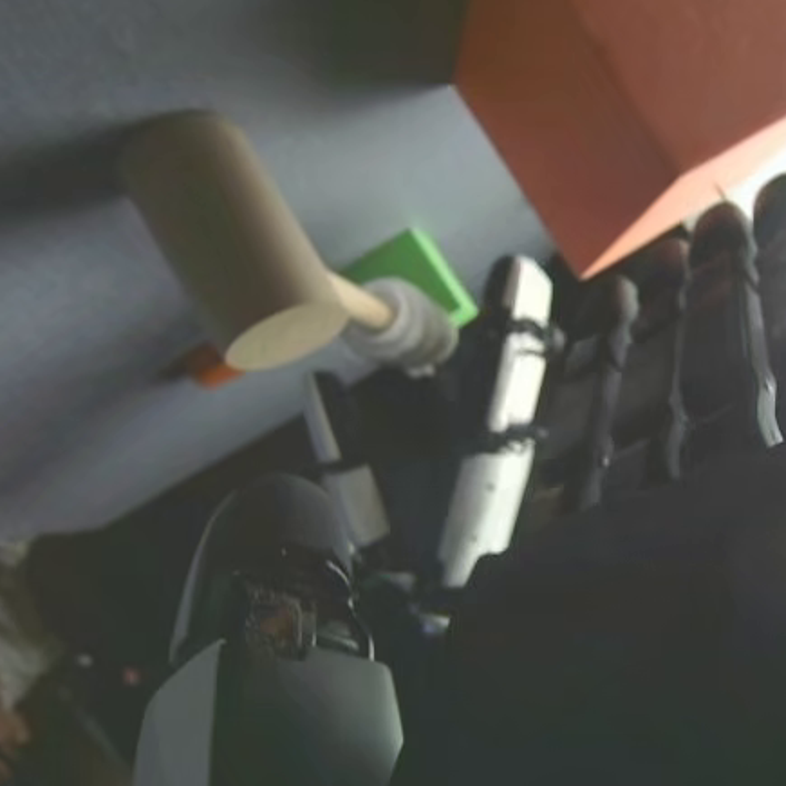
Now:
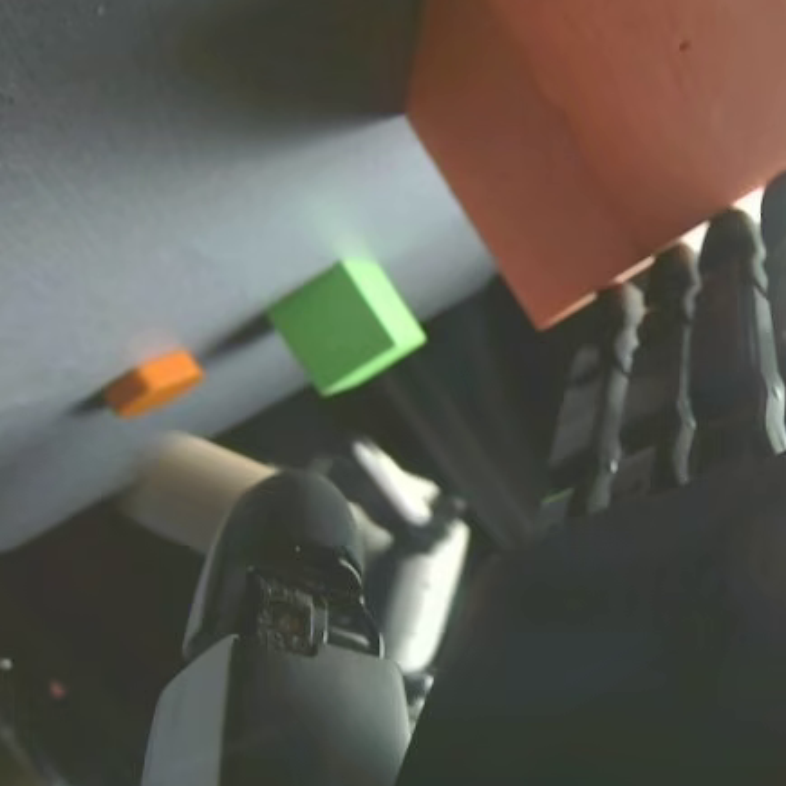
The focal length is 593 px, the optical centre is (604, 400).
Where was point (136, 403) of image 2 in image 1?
[216, 371]
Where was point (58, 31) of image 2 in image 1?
out of view
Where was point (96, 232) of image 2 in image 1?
hidden
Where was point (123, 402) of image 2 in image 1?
[203, 369]
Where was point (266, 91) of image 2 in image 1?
[333, 54]
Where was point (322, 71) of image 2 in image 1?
[381, 36]
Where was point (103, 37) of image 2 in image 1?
out of view
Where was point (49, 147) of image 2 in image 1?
[152, 102]
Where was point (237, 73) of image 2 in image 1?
[309, 35]
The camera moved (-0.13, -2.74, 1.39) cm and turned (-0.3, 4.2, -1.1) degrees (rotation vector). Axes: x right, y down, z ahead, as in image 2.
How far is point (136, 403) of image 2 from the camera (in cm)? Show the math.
Same point in image 1: (216, 371)
Lens distortion: small
With the camera's turn undone = (216, 371) rotated by (0.3, -4.2, 1.1) degrees = (151, 358)
Disparity in y = 358 - 403 = -45 px
Pixels from centre = 358 - 400 = -42 px
Depth = (focal length * move down - pixels from centre * move ahead) / disparity = (593 * (-2.74) - (-42) * 1.39) / (-45) = (-1624.82 - (-58.38)) / (-45) = -1566.44 / (-45) = 34.8 cm
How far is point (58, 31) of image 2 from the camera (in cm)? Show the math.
Same point in image 1: out of view, so can't triangulate
Depth by eye ≈ 12.5 cm
